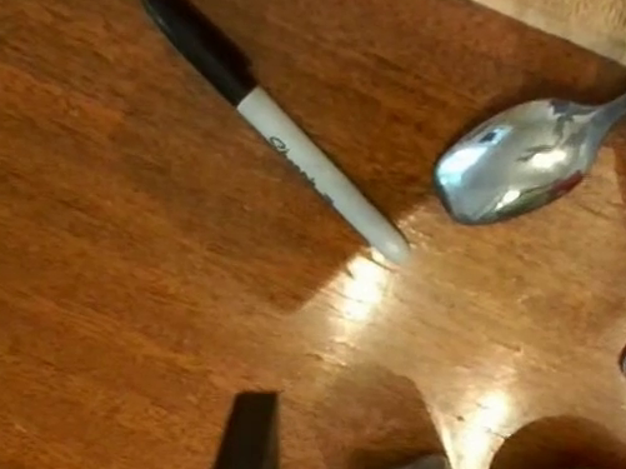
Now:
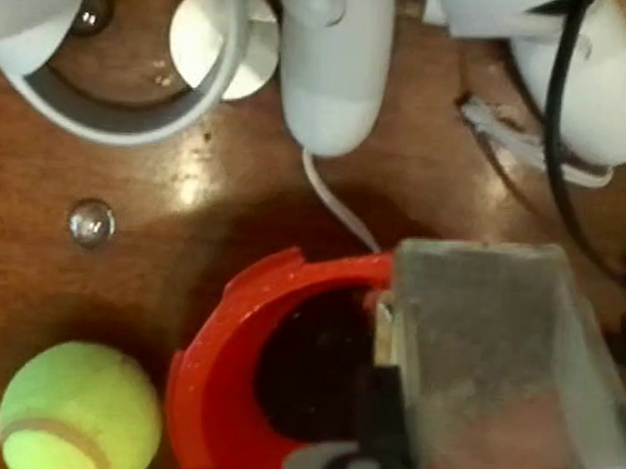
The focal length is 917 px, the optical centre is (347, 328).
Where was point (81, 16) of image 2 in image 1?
out of view
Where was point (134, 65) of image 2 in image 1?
out of view
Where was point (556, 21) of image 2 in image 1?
out of view
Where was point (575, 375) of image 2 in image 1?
out of view
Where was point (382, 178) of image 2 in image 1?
out of view
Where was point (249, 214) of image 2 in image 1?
out of view
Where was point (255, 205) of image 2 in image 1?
out of view
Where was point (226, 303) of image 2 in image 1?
out of view
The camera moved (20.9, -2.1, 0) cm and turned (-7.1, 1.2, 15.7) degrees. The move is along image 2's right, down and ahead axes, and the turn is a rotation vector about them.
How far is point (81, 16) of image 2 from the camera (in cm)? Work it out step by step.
Same point in image 1: out of view, so can't triangulate
Estimated depth ≈ 34.1 cm
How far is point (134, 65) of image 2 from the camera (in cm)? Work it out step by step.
Same point in image 1: out of view, so can't triangulate
Estimated depth ≈ 35.3 cm
